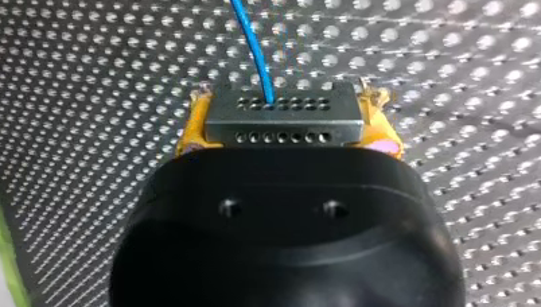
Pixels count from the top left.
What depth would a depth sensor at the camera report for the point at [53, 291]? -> Depth: 24.1 inches.
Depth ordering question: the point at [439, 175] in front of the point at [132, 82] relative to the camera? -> Yes.
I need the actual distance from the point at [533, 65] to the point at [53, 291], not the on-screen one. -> I'd say 26.2 inches.
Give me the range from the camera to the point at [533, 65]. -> I'd estimate 10.0 inches.
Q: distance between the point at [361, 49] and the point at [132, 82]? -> 8.6 inches or so.
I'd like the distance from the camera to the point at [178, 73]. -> Roughly 14.1 inches.
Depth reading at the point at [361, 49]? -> 11.4 inches from the camera.
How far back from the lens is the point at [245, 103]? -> Roughly 5.1 inches from the viewpoint.
